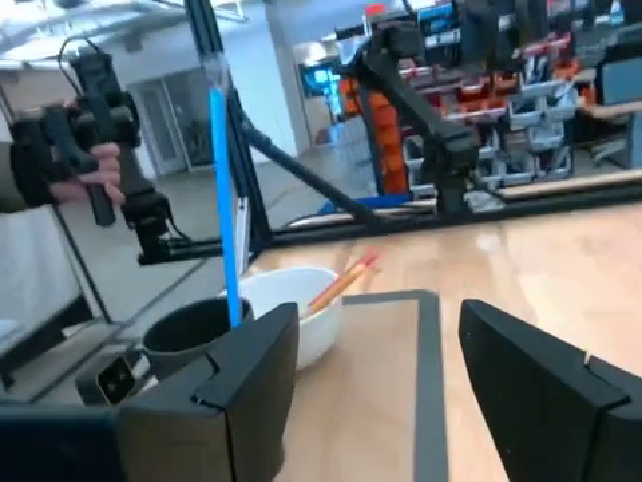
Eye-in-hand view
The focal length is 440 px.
[INFO] lateral correction for the bowl at pixel (290, 285): 0.064 meters left
[INFO] approach-axis distance from the jaw tips to the bowl at pixel (290, 285): 0.369 meters
